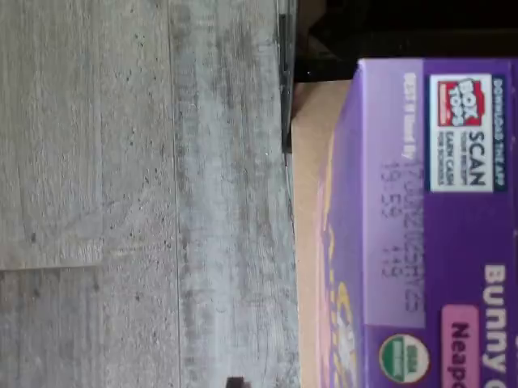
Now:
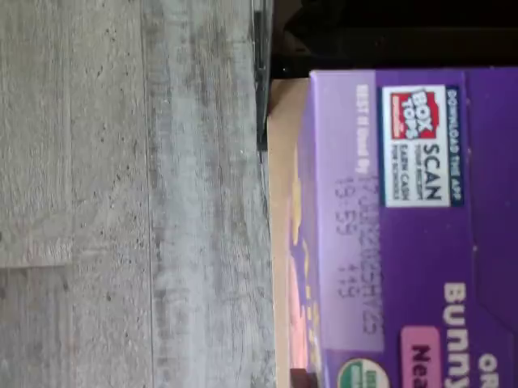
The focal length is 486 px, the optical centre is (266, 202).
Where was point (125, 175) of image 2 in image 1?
[154, 177]
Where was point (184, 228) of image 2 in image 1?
[210, 230]
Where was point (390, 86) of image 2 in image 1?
moved
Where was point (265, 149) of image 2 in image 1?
[289, 152]
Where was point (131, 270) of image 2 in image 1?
[159, 271]
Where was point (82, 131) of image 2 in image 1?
[111, 135]
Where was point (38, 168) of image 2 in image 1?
[70, 171]
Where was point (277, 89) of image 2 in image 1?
[301, 92]
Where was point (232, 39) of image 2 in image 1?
[257, 42]
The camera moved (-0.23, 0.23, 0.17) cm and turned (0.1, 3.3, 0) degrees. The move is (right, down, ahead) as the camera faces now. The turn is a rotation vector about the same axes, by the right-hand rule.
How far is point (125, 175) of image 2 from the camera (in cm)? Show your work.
Match in image 1: (154, 177)
Lens distortion: small
With the camera's turn undone = (154, 177) rotated by (-0.1, -3.3, 0) degrees = (124, 177)
Parallax in y = 177 - 175 = 2 px, too small to triangulate
Depth by eye: about 37.2 cm
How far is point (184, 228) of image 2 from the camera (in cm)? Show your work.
Match in image 1: (210, 230)
Lens distortion: small
With the camera's turn undone = (210, 230) rotated by (-0.1, -3.3, 0) degrees = (181, 231)
Parallax in x = 181 - 184 = -3 px, too small to triangulate
Depth by eye: about 37.0 cm
